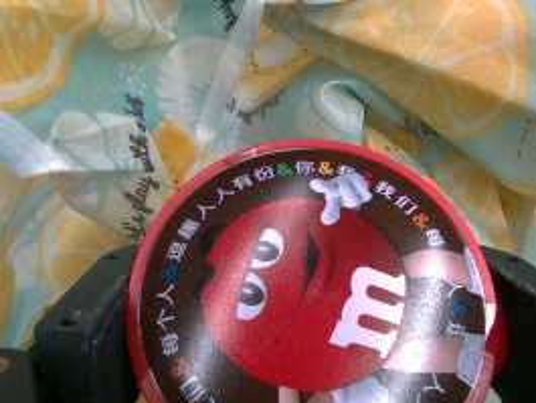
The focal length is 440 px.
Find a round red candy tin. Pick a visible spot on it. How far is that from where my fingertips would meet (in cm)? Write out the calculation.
Where the fingertips would meet: at (304, 272), depth ≈ 11.4 cm
Round red candy tin: at (312, 302), depth ≈ 7.0 cm
Forward = object depth - fingertip depth = 7.0 - 11.4 = -4.4 cm
Right of the fingertips ≈ -0.2 cm
Down from the fingertips ≈ 0.2 cm
Distance = √(forward² + right² + down²) = √((-4.4)² + (-0.2)² + 0.2²) = 4.4 cm
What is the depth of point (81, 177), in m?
0.097
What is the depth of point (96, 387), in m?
0.065
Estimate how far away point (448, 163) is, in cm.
14.4
